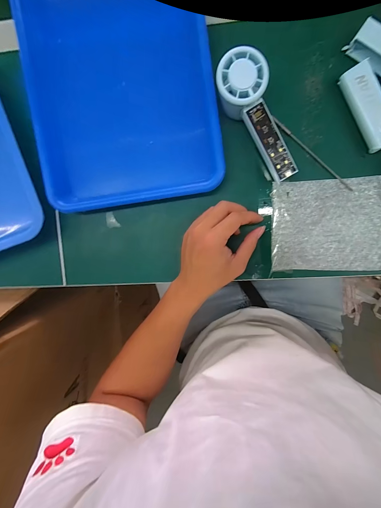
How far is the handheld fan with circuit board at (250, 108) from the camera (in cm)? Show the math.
Edges: (236, 46), (274, 181)
Physical size ≈ 17.7 cm
Apparent size = √((274 - 236)² + (181 - 46)²) = 140 px
Focal length ≈ 240 px
Depth = focal length × physical size / apparent size = 240 × 17.7 / 140 = 30.3 cm
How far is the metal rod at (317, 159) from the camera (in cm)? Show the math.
Edges: (273, 118), (352, 191)
Physical size ≈ 14.5 cm
Apparent size = √((352 - 273)² + (191 - 118)²) = 108 px
Depth = focal length × physical size / apparent size = 240 × 14.5 / 108 = 32.2 cm
